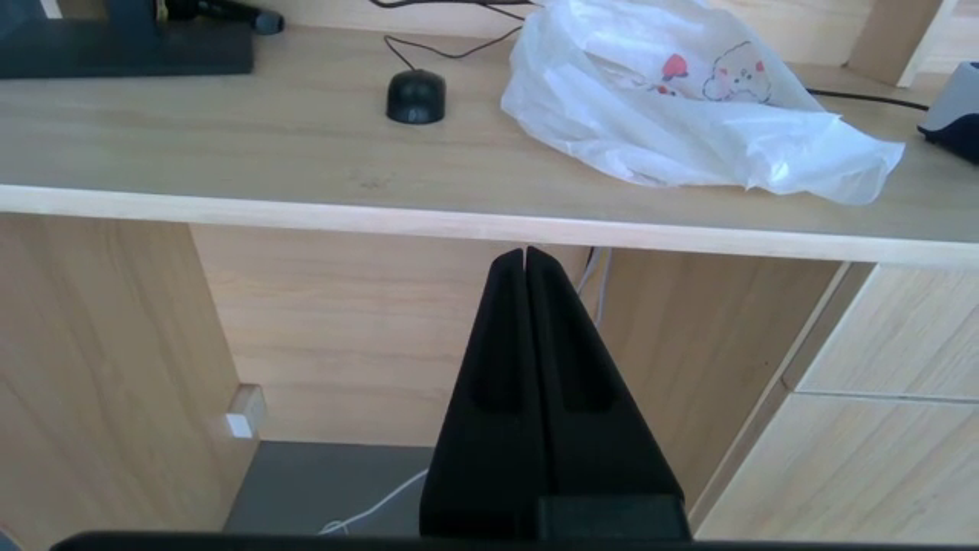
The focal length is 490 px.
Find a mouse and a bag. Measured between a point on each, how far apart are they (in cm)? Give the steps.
Mouse: pixel (416, 89), depth ≈ 42.0 cm
Bag: pixel (597, 92), depth ≈ 35.1 cm
Gap across the image ≈ 14.3 cm
Depth gap = 42.0 - 35.1 = 6.9 cm
Straight-line distance = √(gap across the image² + depth gap²) = √(14.3² + 6.9²) = 15.9 cm
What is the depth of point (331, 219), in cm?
27.7
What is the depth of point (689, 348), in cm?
56.1
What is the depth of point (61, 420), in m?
0.634
